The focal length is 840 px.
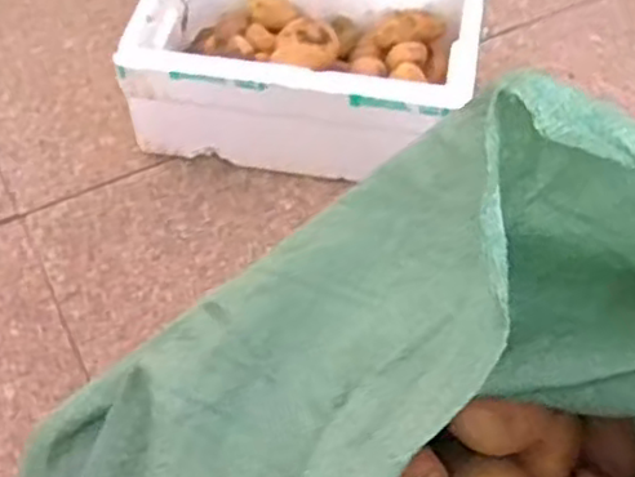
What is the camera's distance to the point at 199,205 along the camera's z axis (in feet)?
3.40

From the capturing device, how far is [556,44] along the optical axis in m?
1.24

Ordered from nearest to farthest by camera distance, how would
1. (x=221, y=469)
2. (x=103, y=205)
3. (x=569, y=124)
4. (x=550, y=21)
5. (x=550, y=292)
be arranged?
(x=569, y=124)
(x=221, y=469)
(x=550, y=292)
(x=103, y=205)
(x=550, y=21)

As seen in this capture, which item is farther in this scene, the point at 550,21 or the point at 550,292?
the point at 550,21

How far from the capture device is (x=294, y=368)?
423 mm

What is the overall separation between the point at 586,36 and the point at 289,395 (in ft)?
3.23

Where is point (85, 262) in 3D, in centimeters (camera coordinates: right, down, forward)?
(-26.7, 2.8, 97.1)

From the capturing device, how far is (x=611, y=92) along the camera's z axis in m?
1.22

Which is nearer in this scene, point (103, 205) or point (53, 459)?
point (53, 459)

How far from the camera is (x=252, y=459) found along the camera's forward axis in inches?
16.30

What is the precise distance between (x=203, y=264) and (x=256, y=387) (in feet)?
1.79

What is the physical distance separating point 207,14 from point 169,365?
78.5 centimetres

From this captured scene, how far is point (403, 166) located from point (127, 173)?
0.69m

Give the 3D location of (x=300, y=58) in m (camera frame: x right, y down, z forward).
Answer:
(-0.021, -0.219, 1.029)

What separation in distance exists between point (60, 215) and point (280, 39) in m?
0.34

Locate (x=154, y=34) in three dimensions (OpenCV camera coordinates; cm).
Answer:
(-20.0, -25.0, 103.1)

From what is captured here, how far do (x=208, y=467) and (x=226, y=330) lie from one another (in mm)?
70

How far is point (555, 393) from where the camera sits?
462 mm

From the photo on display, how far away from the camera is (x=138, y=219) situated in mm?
1020

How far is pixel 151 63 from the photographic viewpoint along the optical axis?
973mm

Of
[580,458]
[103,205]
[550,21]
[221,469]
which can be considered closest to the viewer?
[221,469]

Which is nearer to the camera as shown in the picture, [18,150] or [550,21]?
[18,150]

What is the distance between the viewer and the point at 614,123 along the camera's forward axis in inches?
14.56
